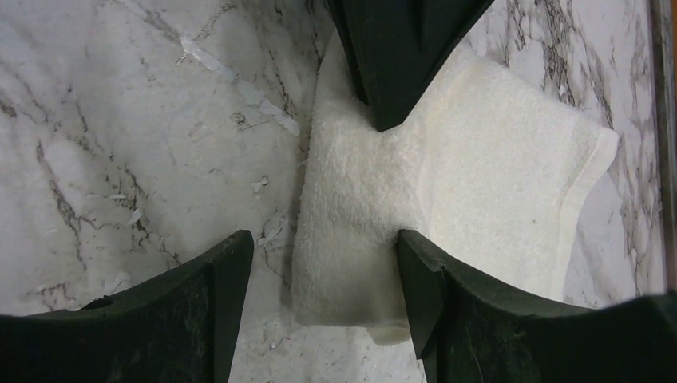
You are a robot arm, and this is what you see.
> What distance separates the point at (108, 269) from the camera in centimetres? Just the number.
13.0
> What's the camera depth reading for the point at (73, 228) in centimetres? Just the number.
12.5
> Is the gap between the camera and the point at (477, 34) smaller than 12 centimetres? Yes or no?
No
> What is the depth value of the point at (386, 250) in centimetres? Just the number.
15.1
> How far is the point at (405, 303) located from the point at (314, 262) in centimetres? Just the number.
4.3
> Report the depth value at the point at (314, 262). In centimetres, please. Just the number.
15.3
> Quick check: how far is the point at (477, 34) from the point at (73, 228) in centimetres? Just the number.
23.9
